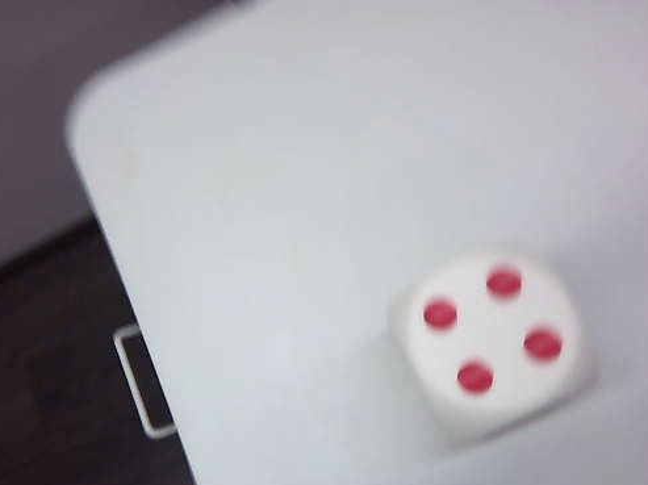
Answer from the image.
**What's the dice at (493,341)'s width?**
7.8 centimeters

